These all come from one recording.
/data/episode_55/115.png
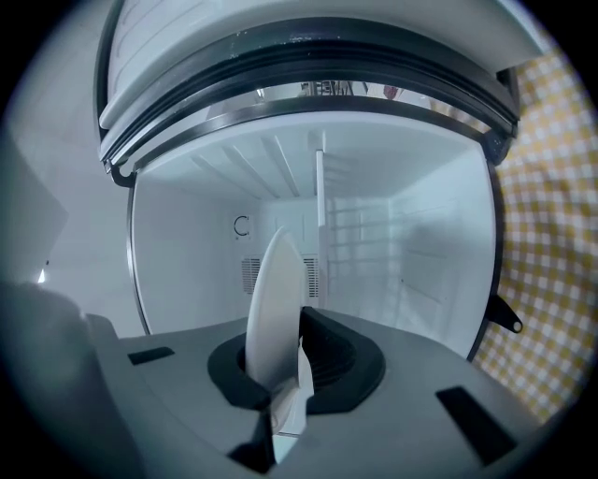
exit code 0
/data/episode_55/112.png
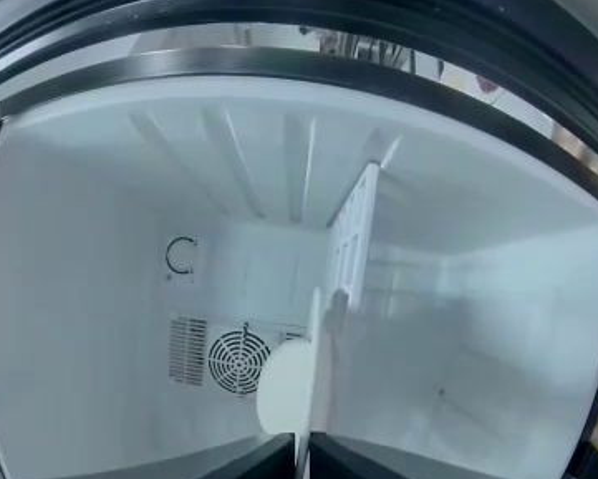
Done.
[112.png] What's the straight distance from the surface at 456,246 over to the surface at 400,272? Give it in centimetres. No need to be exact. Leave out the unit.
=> 7
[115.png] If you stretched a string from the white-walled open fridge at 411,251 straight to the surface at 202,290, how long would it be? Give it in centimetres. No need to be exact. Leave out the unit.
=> 39
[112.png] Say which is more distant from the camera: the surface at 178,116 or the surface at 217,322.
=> surface at 217,322
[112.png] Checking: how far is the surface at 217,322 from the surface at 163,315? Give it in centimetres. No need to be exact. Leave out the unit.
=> 7
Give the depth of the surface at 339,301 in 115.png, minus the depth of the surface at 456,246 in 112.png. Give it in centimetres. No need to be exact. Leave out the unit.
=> 4
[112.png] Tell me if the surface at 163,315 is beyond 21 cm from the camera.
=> Yes.
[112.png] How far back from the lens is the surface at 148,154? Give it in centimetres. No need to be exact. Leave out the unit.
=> 16
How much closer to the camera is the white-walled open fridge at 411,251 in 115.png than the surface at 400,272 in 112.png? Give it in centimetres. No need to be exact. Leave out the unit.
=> 9
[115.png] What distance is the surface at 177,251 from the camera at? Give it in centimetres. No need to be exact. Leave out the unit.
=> 19
